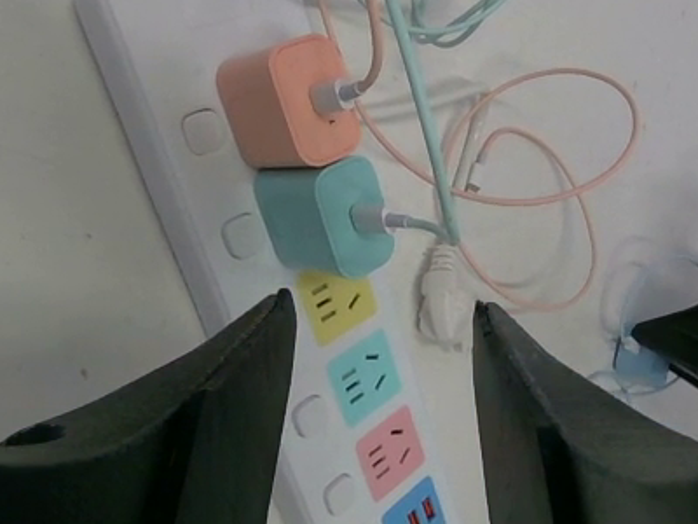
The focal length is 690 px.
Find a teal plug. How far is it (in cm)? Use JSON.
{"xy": [304, 205], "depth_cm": 24.0}
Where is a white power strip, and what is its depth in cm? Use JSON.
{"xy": [363, 496], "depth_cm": 31.0}
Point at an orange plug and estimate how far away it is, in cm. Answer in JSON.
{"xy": [281, 131], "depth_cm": 22.7}
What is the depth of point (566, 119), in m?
0.479
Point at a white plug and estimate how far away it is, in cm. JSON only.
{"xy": [444, 301], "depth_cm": 35.8}
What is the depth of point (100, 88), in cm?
25.3
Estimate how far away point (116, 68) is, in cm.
23.5
